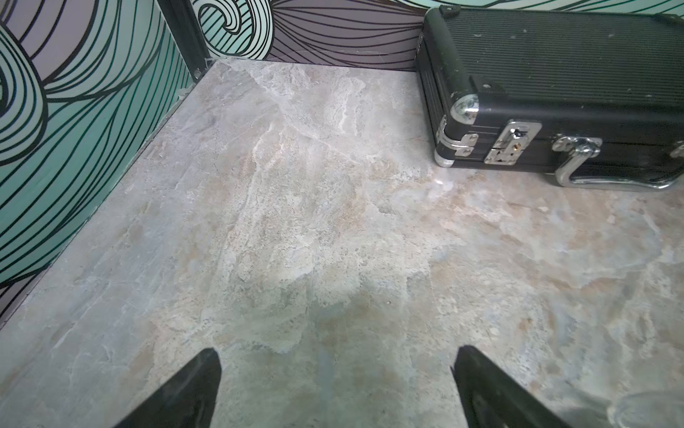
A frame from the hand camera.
1. The spot at pixel column 296, row 37 and the spot at pixel column 423, row 92: which one is nearer to the camera?
the spot at pixel column 423, row 92
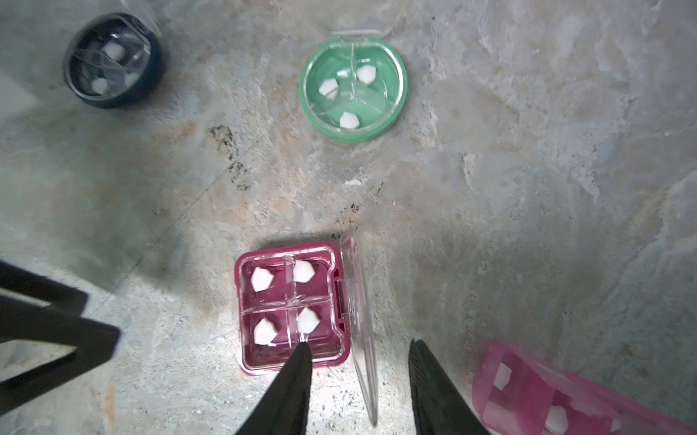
2. The spot at pixel column 509, row 42 and the spot at pixel column 450, row 318: which one is nearer to the camera?
the spot at pixel column 450, row 318
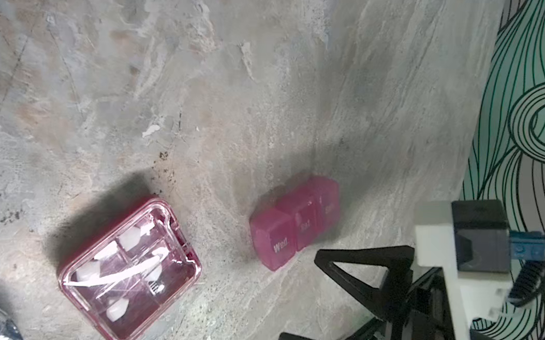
3. The spot at pixel column 275, row 249 and the spot at pixel column 466, row 219: which one is nearer to the camera?
the spot at pixel column 466, row 219
